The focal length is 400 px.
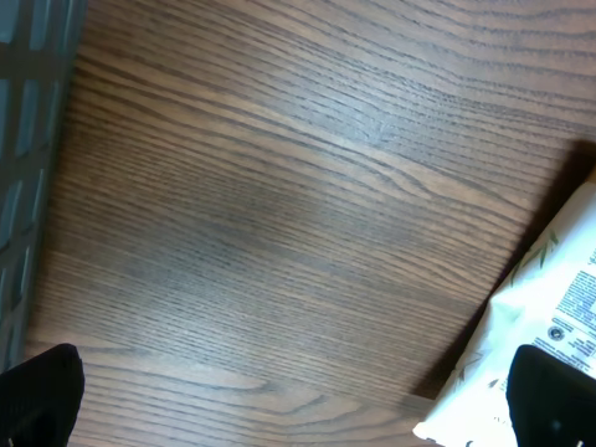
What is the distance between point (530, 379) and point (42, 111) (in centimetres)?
19.7

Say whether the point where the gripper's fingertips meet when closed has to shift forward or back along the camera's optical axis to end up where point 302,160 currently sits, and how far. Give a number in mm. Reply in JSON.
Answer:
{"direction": "forward", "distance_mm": 132}

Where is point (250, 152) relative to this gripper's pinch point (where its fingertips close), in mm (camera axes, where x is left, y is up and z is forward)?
(23, 73, 127)

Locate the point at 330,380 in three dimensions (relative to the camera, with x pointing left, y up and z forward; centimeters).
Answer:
(-2.2, -10.5, 27.0)

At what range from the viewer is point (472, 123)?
231 millimetres

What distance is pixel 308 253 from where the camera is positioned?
243mm

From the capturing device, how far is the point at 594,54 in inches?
8.95

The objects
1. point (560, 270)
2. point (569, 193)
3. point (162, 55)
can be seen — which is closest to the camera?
point (162, 55)

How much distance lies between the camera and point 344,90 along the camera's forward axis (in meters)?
0.22

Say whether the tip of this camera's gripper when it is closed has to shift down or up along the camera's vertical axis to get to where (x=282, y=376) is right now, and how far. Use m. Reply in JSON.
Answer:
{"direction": "down", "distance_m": 0.067}

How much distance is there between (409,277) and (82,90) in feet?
0.70

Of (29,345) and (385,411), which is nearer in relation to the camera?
(29,345)

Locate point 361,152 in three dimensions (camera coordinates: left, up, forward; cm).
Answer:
(-3.6, 4.0, 22.9)

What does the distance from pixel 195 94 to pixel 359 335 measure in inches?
6.96

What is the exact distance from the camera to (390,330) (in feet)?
0.87

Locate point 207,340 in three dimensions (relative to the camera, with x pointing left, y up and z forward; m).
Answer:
(0.057, -0.074, 0.252)

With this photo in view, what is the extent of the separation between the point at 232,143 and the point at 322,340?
136 mm

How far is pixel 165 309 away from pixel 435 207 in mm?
174

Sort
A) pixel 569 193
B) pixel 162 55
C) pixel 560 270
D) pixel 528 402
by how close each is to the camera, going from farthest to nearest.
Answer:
1. pixel 569 193
2. pixel 560 270
3. pixel 162 55
4. pixel 528 402

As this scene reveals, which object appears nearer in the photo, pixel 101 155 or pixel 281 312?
pixel 101 155

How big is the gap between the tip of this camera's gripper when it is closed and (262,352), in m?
0.17

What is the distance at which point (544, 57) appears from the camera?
225mm

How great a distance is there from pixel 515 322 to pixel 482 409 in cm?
5.9

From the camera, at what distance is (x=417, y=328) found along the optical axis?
10.47 inches

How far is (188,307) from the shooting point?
24.5 cm

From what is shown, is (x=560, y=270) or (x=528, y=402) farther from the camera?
(x=560, y=270)

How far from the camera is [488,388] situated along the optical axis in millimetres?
247
